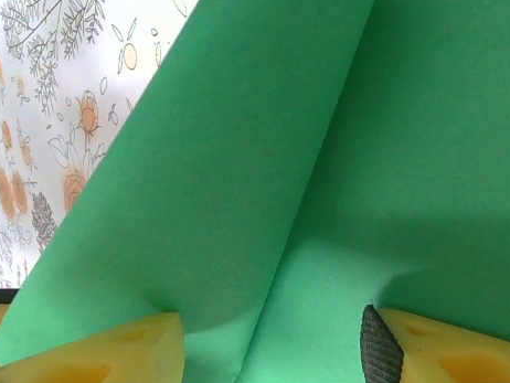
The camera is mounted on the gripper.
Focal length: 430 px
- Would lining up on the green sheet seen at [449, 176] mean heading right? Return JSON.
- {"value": true}
